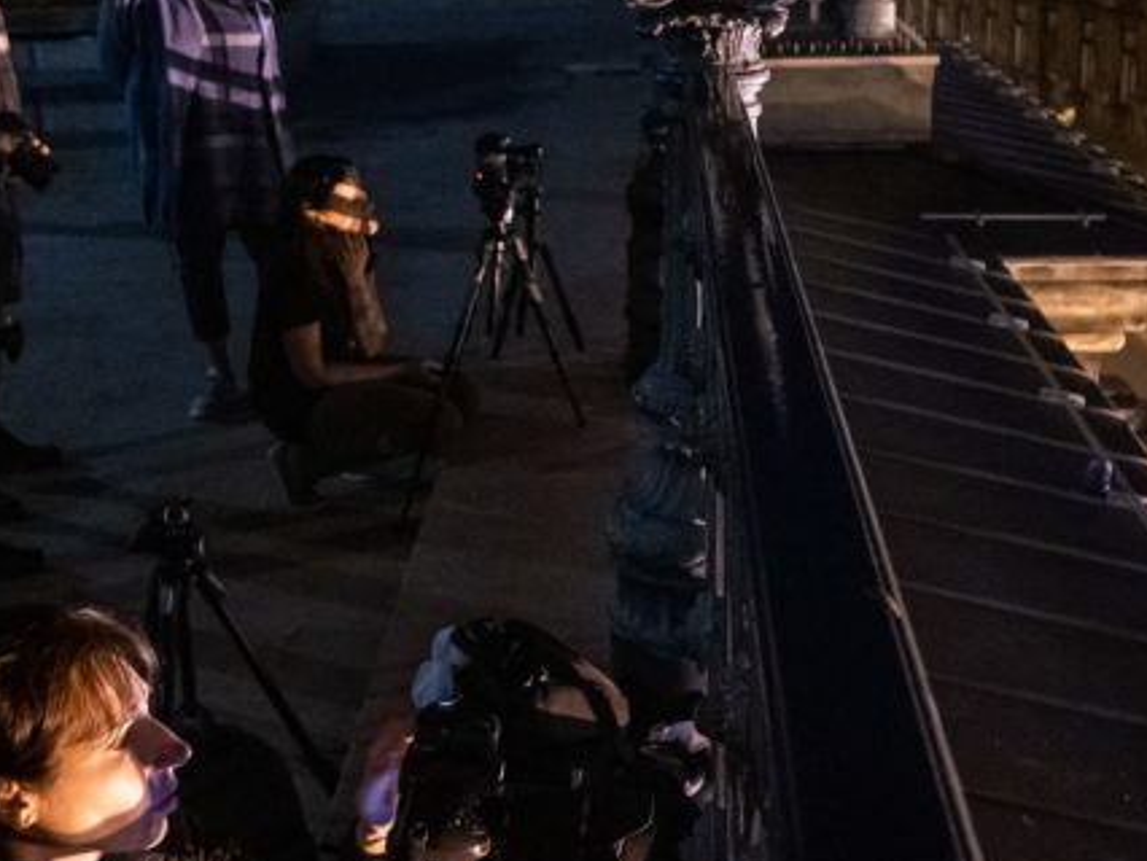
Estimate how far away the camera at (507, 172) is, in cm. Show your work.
Opposite edges: (490, 131), (489, 224)
Physical span ~ 34.1 cm
Span in pixels = sqrt((490 - 489)**2 + (224 - 131)**2) = 93 px
Focal length ~ 1780 px
Depth = focal length * physical span / span in pixels = 1780 * 34.1 / 93 = 652.7 cm
